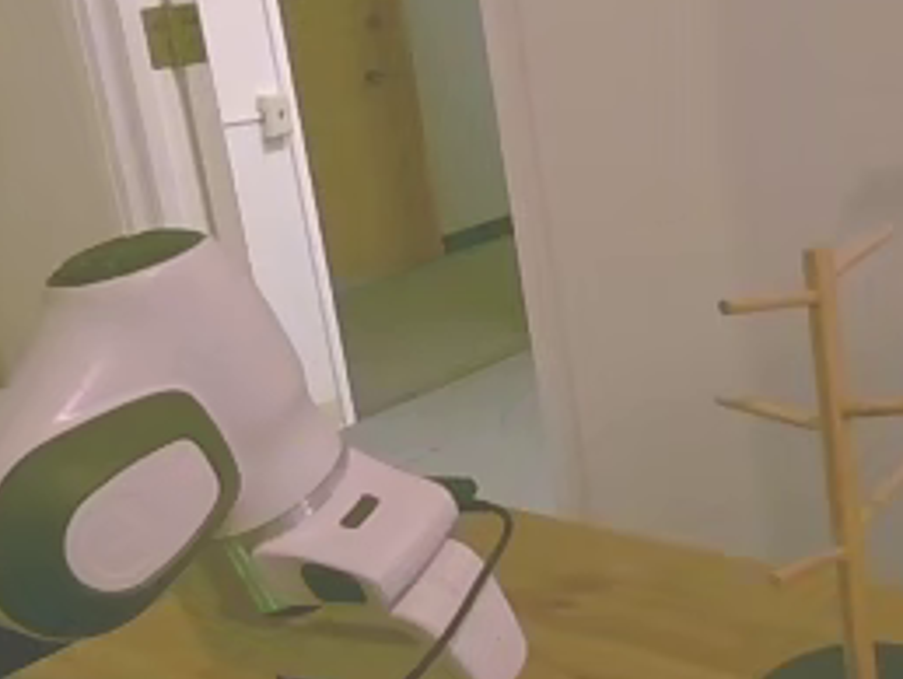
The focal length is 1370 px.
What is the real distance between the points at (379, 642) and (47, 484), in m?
0.192
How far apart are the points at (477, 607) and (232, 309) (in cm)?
17.7
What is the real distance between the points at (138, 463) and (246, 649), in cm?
21.7
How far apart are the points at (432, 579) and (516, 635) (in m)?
0.056
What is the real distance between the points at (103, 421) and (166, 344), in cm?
4.3
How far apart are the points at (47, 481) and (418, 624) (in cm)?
17.6
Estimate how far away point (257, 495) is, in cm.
61.2
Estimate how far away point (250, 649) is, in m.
0.725
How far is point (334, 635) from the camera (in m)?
0.675
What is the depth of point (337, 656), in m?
0.685
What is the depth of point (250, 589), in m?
0.635
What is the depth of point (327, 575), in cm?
61.4
